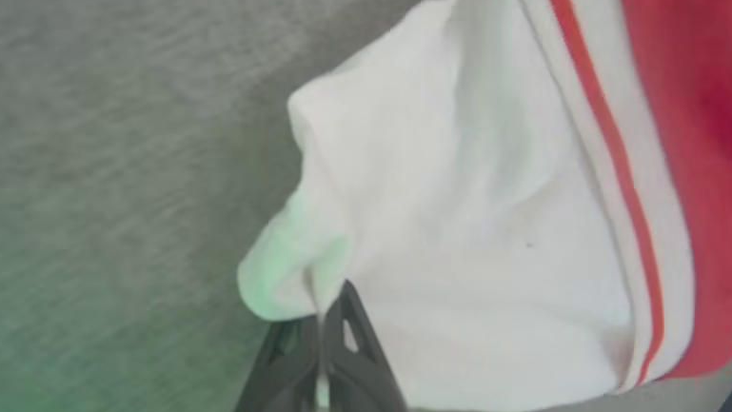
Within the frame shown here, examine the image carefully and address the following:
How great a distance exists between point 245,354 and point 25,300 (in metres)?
0.042

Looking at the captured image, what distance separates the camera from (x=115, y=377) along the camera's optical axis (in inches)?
3.30

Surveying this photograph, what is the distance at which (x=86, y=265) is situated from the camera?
8.1 centimetres

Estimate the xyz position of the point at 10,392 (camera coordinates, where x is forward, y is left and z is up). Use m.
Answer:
(0.075, 0.061, -0.032)

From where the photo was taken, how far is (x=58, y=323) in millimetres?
78

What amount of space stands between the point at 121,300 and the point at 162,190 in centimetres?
2.2

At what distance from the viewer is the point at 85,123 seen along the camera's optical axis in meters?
0.080

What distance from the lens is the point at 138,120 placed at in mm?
84

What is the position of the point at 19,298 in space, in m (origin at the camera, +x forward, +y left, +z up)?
(0.075, 0.060, -0.016)

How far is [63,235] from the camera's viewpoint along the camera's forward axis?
78 mm

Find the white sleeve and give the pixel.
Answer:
[445, 226]

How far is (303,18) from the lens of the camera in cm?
10.0

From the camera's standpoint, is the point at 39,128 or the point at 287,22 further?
the point at 287,22

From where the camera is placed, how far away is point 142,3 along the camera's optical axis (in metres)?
0.084

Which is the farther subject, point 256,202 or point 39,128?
point 256,202

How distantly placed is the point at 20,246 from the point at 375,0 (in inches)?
3.46
